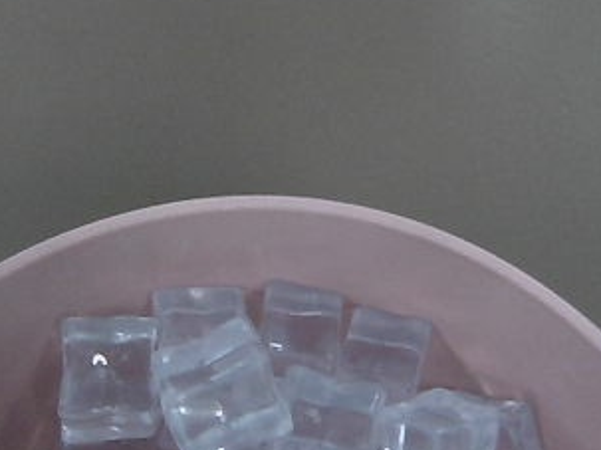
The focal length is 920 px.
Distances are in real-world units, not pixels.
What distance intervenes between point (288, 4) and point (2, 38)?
0.349ft

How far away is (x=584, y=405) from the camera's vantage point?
0.204 m

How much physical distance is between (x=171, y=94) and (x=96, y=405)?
0.494 ft

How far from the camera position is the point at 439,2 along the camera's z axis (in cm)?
35.3

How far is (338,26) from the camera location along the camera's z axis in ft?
1.141

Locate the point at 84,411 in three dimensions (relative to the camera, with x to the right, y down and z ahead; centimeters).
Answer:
(-4.8, 4.2, 21.1)

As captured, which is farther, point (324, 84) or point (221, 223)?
point (324, 84)

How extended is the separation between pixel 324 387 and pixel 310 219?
0.040m

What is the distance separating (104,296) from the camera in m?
0.214

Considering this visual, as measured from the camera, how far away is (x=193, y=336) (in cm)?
21.5

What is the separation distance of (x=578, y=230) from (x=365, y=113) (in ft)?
0.280

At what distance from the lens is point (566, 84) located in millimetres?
340

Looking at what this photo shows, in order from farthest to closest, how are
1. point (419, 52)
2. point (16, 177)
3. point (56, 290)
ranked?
point (419, 52) > point (16, 177) > point (56, 290)

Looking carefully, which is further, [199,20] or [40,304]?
[199,20]

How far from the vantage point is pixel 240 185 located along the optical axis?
320 mm

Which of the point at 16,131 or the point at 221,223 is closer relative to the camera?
the point at 221,223

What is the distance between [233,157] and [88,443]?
0.445ft

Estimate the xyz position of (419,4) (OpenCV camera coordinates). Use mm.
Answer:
(46, -85, 353)

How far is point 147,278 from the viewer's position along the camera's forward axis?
0.703 ft

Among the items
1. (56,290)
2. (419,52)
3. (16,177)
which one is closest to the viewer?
(56,290)

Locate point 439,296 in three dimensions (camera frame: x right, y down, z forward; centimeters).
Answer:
(3.2, 1.7, 21.5)

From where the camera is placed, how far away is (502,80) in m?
0.340

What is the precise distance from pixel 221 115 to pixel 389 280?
0.134m
